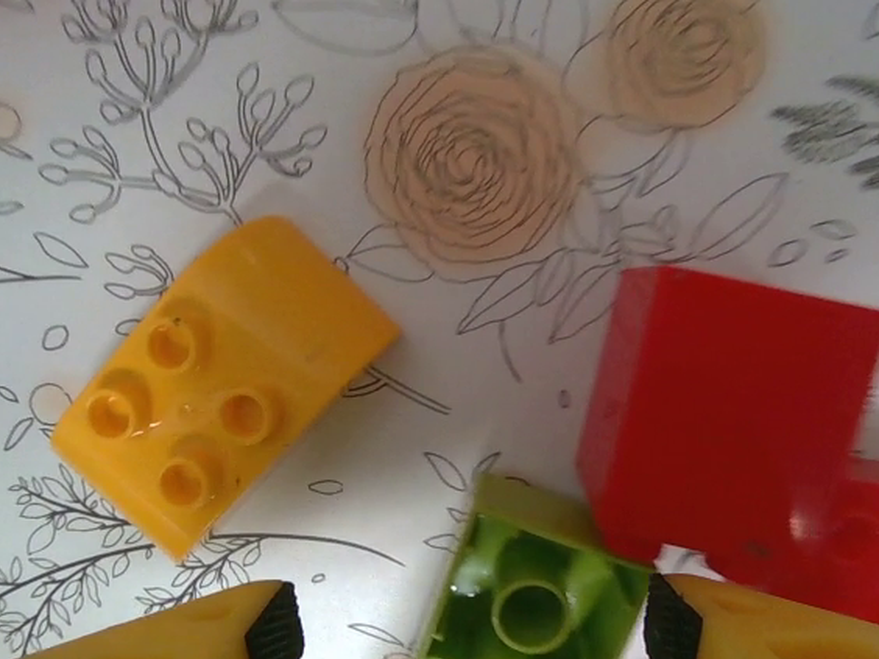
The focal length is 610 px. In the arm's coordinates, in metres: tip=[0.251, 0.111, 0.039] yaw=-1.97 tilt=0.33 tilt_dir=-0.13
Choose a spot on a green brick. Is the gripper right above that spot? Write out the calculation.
Green brick: at (535, 614)
Going straight down, the gripper lands at: (478, 572)
Offset right in the picture ~ 0.009 m
Offset up in the picture ~ -0.007 m
Picture right, in the arm's axes = (cos(yaw), sin(yaw)) = (cos(-1.97), sin(-1.97)) = (-0.389, -0.921)
Picture up, in the arm's axes = (-sin(yaw), cos(yaw)) = (0.921, -0.389)
Move = offset right * picture right + offset up * picture up = 0.009 * (-0.389, -0.921) + (-0.007) * (0.921, -0.389) = (-0.010, -0.006) m
New position = tip + move = (0.251, 0.111) + (-0.010, -0.006) = (0.241, 0.105) m
Length of the move = sqrt((-0.010)**2 + (-0.006)**2) = 0.012 m
Lined up (within 0.02 m)? 0.012 < 0.02, so yes
